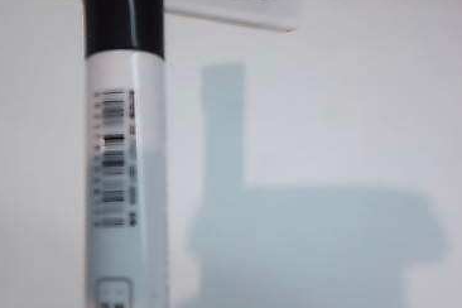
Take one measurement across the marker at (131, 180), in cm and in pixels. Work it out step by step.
True span ≈ 1.4 cm
Edge pixels: (86, 181), (166, 180)
Apparent span = sqrt((166 - 86)^2 + (181 - 180)^2) = 80 px
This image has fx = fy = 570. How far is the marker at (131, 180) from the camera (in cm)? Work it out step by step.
Distance from the camera = focal length * true span / apparent span = 570 * 1.4 / 80 = 10.0 cm
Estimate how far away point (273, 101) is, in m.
0.223
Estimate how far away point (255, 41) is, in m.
0.235
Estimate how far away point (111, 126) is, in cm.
9.7
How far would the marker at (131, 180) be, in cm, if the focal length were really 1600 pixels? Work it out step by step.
Distance from the camera = focal length * true span / apparent span = 1600 * 1.4 / 80 = 28.0 cm
